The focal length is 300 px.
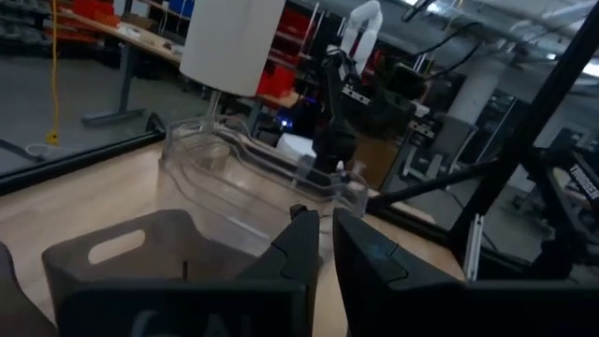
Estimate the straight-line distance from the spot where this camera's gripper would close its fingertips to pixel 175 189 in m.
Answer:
0.31

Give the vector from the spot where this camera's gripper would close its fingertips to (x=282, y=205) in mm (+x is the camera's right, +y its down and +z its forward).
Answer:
(-52, 51, 526)

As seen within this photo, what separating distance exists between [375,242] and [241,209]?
50.6 cm

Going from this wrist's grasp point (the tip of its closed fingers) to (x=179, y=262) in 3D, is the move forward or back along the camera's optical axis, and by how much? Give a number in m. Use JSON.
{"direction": "forward", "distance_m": 0.232}

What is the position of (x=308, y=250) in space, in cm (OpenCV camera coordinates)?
(0.1, 1.8, 7.1)

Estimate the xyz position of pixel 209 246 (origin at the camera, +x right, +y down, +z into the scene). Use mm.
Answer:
(-106, 85, 344)

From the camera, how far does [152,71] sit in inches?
151.80

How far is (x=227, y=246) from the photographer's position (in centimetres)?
34.8

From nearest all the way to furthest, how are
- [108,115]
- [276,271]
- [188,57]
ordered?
[276,271] < [188,57] < [108,115]

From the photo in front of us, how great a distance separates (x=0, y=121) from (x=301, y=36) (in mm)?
2766

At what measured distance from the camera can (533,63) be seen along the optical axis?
3.67 metres

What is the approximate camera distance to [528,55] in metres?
3.65

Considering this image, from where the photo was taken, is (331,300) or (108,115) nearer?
(331,300)

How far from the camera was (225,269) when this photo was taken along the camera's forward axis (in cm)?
35.7

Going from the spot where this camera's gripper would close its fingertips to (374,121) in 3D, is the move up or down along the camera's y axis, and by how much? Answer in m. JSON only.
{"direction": "up", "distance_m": 0.104}

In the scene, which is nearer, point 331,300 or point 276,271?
point 276,271

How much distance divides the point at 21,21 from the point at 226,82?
4.49 metres

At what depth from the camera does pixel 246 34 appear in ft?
1.80

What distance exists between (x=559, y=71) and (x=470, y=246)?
1.243ft

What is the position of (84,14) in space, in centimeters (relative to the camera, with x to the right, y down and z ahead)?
(-180.2, -130.5, 248.5)

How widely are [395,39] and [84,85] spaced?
12.173ft

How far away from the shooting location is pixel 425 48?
3891mm

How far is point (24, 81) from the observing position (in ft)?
9.52

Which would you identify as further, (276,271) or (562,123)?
(562,123)

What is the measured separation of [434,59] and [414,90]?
3.96m

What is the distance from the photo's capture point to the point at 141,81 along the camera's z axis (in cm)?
378.4

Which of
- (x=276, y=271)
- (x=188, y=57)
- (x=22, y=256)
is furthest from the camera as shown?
(x=188, y=57)
